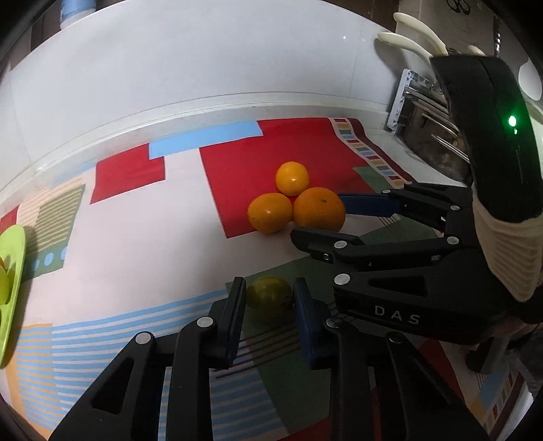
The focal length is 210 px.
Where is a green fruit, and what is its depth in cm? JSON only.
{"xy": [268, 293], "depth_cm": 11.4}
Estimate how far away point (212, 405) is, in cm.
8.5
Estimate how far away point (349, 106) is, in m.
0.333
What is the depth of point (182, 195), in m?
0.196
